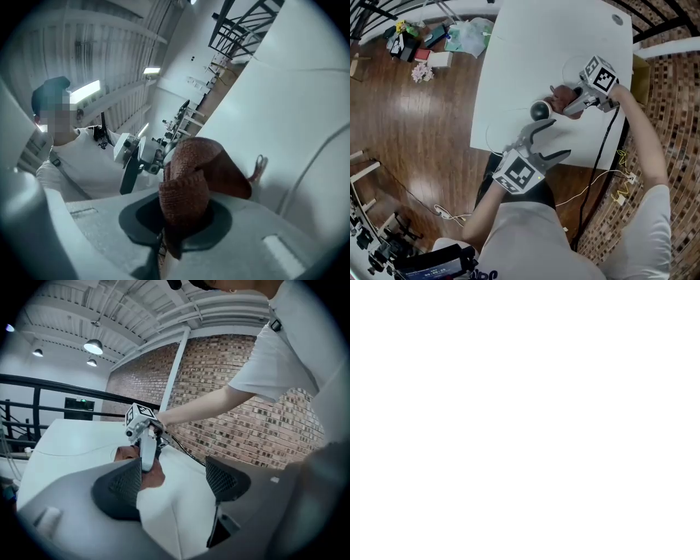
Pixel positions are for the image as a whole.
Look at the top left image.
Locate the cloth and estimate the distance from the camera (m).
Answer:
[185,189], 0.054 m

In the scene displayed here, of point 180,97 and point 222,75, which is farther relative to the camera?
point 180,97

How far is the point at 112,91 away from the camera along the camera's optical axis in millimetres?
2109

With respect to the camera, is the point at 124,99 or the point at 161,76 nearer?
the point at 124,99

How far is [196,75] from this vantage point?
3464 mm

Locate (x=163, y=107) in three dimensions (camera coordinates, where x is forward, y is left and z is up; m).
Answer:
(4.860, 0.685, 1.894)

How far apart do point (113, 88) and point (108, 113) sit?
82.5cm

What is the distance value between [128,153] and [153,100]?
16.953 ft

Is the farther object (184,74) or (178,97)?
(178,97)

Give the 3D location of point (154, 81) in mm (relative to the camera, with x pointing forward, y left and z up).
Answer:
(3681, 1014, 2831)

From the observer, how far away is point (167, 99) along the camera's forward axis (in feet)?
14.830

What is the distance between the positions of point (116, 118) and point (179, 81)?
10.762 ft

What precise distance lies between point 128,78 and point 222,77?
9.898 feet

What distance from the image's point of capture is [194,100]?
166.26 inches

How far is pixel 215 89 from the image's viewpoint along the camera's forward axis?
9.456ft

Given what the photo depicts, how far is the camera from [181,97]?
4.295 meters

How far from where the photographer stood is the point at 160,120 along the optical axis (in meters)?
5.463

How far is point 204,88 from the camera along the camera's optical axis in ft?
12.190
